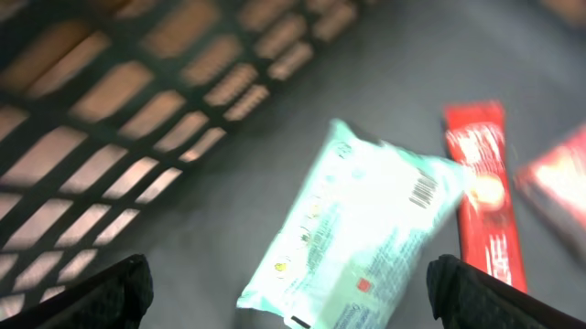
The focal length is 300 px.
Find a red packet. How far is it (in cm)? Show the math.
Position in the image: (489, 237)
Edges: (462, 202), (509, 196)
Apparent span = √((509 − 462)² + (202 − 196)²) = 47 px
True span ≈ 2.5 cm
Depth = focal length × true span ÷ apparent span = 300 × 2.5 ÷ 47 = 16.0 cm
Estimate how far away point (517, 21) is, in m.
0.179
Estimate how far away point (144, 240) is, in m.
0.201
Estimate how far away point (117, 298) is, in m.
0.078
